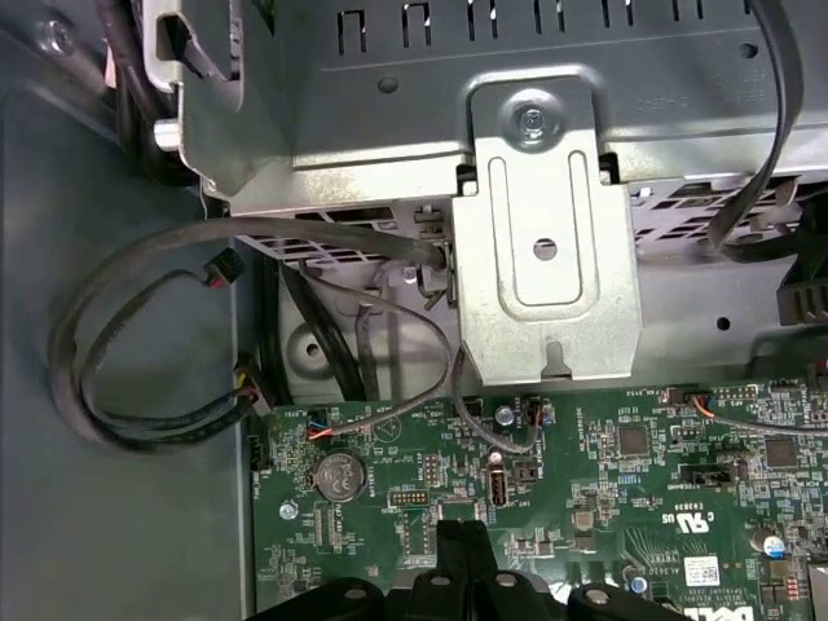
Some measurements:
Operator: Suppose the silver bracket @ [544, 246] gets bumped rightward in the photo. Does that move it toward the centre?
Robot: no
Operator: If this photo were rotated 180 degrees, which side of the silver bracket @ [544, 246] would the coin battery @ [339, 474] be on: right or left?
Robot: right
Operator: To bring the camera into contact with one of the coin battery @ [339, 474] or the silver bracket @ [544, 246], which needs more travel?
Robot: the coin battery
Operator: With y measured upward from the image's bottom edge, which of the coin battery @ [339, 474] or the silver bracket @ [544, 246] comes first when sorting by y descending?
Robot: the silver bracket
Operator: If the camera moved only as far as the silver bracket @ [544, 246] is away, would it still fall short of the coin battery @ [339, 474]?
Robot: yes
